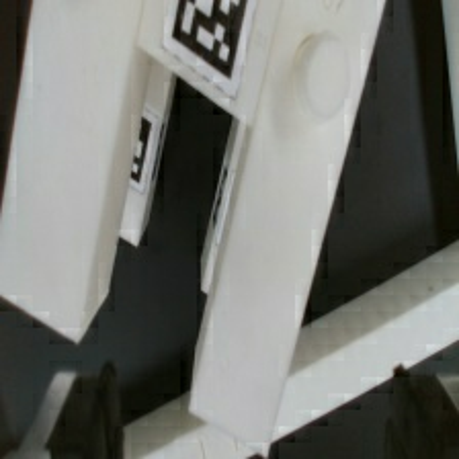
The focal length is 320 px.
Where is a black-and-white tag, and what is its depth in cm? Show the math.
Location: (212, 37)
Edges: (164, 34), (244, 48)
Span in pixels = √((244 - 164)² + (48 - 34)²) = 81 px
Physical span ≈ 2.5 cm
Depth = focal length × physical span / span in pixels = 320 × 2.5 / 81 = 9.9 cm
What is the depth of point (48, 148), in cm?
10.3
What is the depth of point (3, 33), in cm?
19.3
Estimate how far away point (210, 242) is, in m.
0.19
